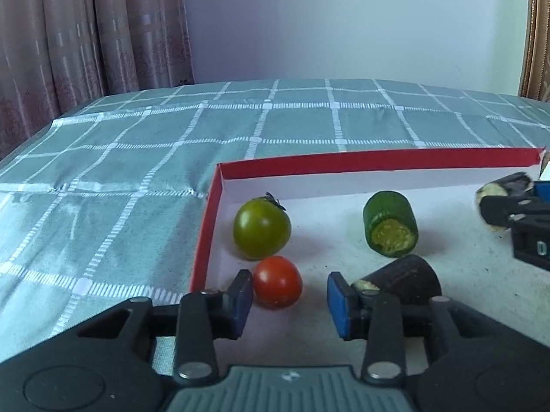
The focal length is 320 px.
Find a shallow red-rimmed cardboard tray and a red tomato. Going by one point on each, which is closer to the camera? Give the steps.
Shallow red-rimmed cardboard tray: at (324, 192), depth ≈ 24.6 cm
Red tomato: at (278, 284), depth ≈ 14.6 cm
Depths: 14.6 < 24.6
Answer: red tomato
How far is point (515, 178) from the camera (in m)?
0.17
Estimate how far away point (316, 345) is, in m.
0.14
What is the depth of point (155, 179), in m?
0.28
